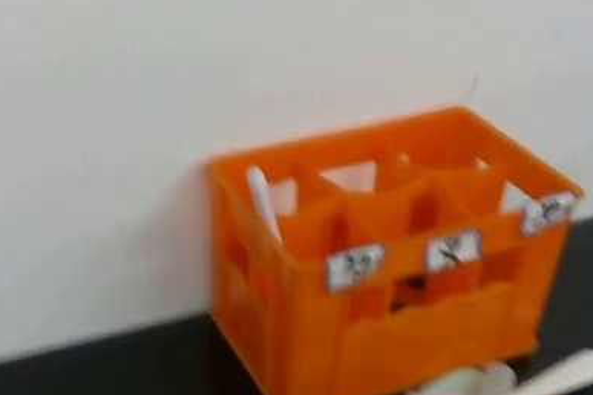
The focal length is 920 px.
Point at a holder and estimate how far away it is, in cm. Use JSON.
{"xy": [389, 267], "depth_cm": 51.9}
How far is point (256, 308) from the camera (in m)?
0.567
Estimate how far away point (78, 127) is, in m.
0.552
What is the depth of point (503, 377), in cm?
61.2
